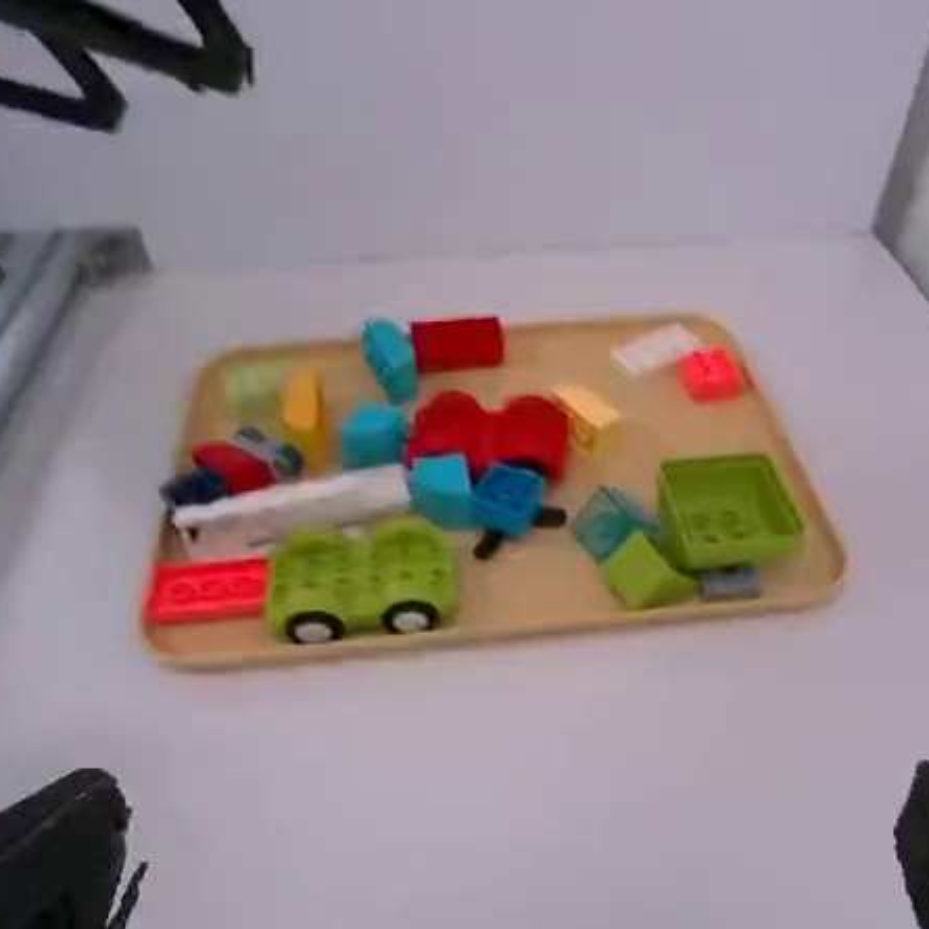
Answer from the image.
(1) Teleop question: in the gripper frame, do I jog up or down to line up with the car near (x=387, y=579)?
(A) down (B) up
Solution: A
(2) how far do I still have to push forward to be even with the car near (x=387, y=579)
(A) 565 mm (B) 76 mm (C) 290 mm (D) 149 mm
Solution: C
